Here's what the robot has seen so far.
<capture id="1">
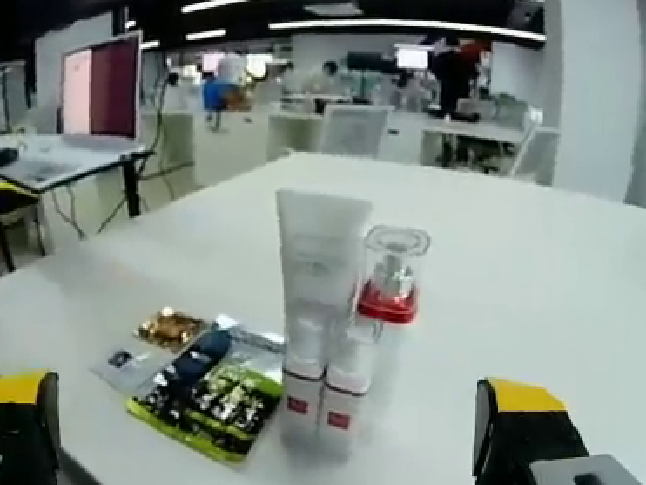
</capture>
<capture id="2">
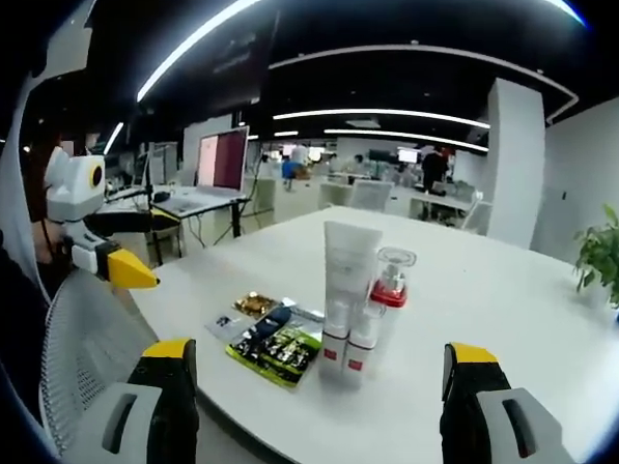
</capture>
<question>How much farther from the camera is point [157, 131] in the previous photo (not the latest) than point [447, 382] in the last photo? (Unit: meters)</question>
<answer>3.25 m.</answer>
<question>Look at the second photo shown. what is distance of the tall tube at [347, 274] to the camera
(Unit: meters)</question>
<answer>0.22 m.</answer>
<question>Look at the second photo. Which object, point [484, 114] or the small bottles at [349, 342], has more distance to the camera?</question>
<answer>Point [484, 114].</answer>
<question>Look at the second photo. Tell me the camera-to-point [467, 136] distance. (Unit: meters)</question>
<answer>3.78 m.</answer>
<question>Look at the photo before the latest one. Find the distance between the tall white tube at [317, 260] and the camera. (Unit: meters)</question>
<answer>0.23 m.</answer>
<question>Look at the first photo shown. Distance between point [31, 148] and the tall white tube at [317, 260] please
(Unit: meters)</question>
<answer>0.90 m.</answer>
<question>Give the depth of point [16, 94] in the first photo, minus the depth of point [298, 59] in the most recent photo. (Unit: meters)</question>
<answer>0.72 m.</answer>
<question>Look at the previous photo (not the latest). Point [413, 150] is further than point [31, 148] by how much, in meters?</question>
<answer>1.76 m.</answer>
